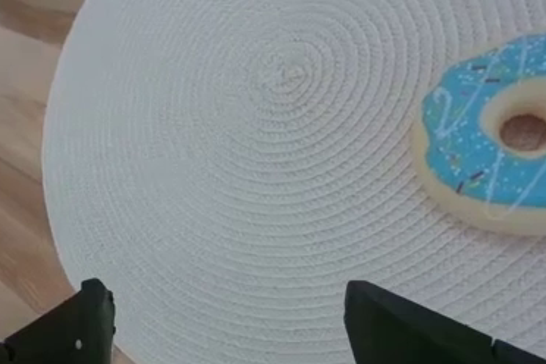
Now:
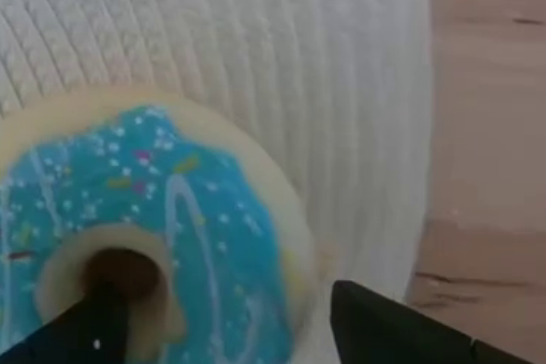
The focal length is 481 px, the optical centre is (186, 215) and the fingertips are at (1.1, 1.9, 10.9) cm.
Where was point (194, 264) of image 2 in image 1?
out of view
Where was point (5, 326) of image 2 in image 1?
[459, 116]
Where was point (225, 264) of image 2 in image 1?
out of view
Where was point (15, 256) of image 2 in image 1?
[488, 80]
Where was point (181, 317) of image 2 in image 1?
out of view
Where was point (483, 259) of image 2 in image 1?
out of view
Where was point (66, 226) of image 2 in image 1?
[525, 71]
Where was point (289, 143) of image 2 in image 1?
out of view
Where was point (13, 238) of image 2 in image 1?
[493, 71]
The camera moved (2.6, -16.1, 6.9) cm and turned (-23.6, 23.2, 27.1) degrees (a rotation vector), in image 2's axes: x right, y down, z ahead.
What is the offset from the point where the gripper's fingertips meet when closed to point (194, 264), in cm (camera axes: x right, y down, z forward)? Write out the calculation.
In image 1: out of view, so can't triangulate
Depth by eye ≈ 9.0 cm
Right of the camera = (x - centre x) × depth / focal length = (194 - 186) × 9.0 / 481 = 0.1 cm
Down from the camera = (y - centre y) × depth / focal length = (264 - 215) × 9.0 / 481 = 0.9 cm
From the fingertips = (right, down, depth) - fingertips = (0.1, 0.9, 9.0) - (1.1, 1.9, 10.9) = (-1.0, -1.0, -1.9) cm
Would the fingertips close on that exact spot? maybe
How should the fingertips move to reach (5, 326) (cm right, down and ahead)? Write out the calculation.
In image 1: (459, 116)
Lens distortion: small
Without the rotation = (459, 116) rotated by (23.6, -23.2, -27.1) degrees = (148, -180)
Shift in y = -180 - 326 = -506 px
Pixels from centre = -180 - 215 = -395 px
Depth = (focal length × move down - pixels from centre × move ahead) / shift = (481 × (-16.1) - (-395) × 6.9) / (-506) = (-7744.1 - (-2725.5)) / (-506) = -5018.6 / (-506) = 9.9 cm
Right of the camera = (x - centre x) × depth / focal length = (5 - 186) × 9.9 / 481 = -3.7 cm
Down from the camera = (y - centre y) × depth / focal length = (326 - 215) × 9.9 / 481 = 2.3 cm
From the fingertips = (right, down, depth) - fingertips = (-3.7, 2.3, 9.9) - (1.1, 1.9, 10.9) = (-4.8, 0.4, -1.0) cm
Would the fingertips close on that exact spot? maybe
